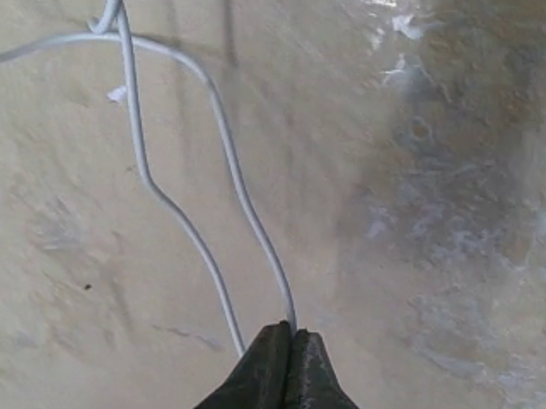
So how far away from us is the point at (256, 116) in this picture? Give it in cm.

15.3

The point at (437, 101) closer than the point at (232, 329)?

Yep

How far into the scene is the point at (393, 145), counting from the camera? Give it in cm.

14.3

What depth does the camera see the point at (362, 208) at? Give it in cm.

15.8

